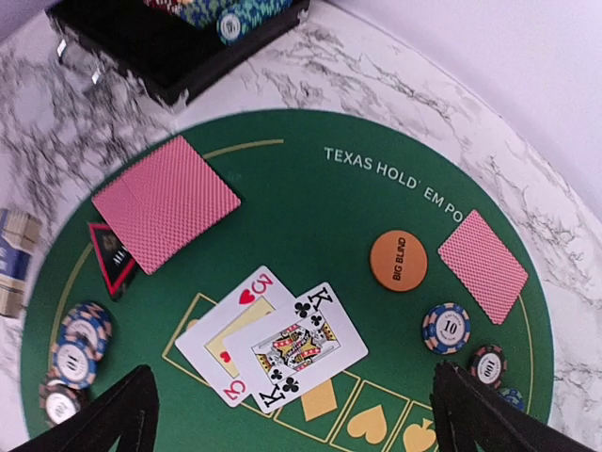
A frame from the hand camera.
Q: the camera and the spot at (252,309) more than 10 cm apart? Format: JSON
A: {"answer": true}
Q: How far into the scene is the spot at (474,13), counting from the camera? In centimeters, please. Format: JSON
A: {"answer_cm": 26.2}
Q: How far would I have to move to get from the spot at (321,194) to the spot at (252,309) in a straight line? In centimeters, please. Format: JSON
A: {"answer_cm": 10.5}
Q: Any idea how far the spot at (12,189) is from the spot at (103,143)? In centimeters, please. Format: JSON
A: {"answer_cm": 11.1}
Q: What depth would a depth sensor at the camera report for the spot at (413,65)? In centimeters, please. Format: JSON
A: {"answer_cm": 33.0}
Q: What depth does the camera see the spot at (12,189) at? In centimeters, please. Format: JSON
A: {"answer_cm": 23.4}
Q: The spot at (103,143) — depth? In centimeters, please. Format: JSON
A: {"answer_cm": 25.9}
